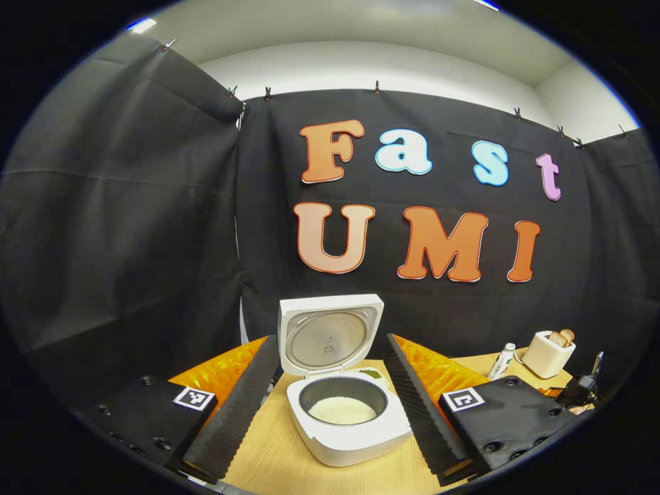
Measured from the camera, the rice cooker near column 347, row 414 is 45.4 centimetres away.
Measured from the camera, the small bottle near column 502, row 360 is 49.9 centimetres away.
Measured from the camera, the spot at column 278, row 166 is 94.4 centimetres away.
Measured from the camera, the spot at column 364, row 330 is 51.2 centimetres away.
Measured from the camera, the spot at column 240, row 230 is 96.3 centimetres away.
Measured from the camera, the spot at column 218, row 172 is 81.7 centimetres away.
